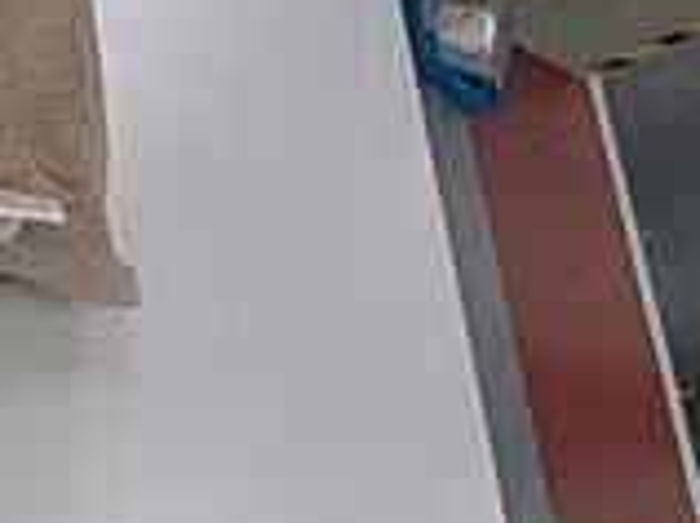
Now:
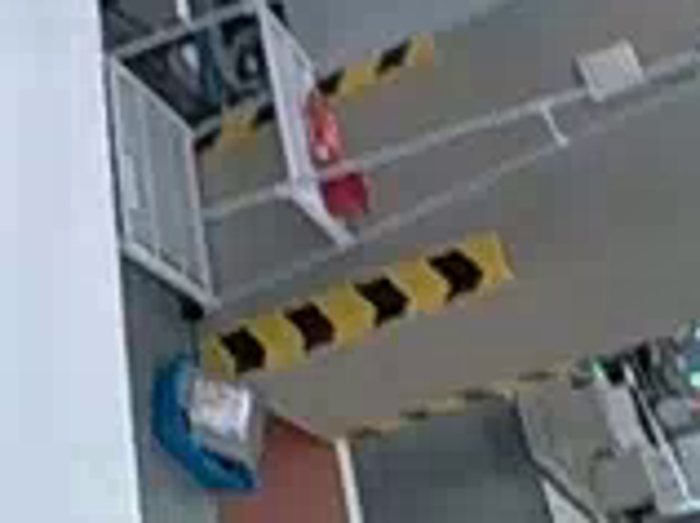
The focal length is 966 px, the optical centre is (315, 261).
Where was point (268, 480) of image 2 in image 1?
[518, 108]
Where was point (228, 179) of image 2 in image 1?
out of view
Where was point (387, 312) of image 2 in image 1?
out of view
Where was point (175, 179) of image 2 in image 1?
out of view
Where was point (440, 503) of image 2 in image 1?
out of view
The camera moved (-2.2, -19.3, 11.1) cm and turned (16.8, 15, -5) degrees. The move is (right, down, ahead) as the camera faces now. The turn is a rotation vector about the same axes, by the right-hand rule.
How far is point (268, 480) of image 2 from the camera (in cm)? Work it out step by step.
Same point in image 1: (518, 108)
Lens distortion: small
Without the rotation = (518, 108) rotated by (-16.8, -15, 5) degrees = (260, 402)
Disparity in y = 402 - 480 = -78 px
Pixels from centre = 402 - 261 = 141 px
Depth = (focal length * move down - pixels from centre * move ahead) / disparity = (966 * (-19.3) - 141 * 11.1) / (-78) = (-18643.8 - 1565.1) / (-78) = -20208.9 / (-78) = 259.1 cm
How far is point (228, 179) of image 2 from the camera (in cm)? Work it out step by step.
Same point in image 1: out of view, so can't triangulate
Estimated depth ≈ 259.8 cm
